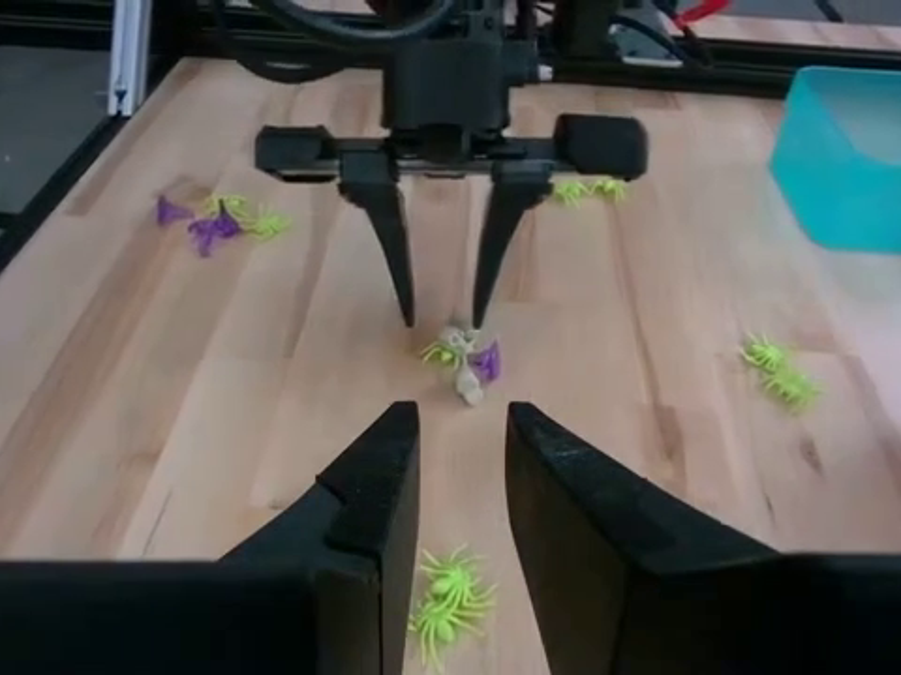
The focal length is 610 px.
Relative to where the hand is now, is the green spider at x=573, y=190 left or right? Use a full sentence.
Aligning the TCP with the green spider at x=573, y=190 requires a shift to the right.
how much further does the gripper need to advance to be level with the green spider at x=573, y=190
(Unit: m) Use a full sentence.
The remaining forward travel before the fingers are even with the green spider at x=573, y=190 is 0.340 metres.
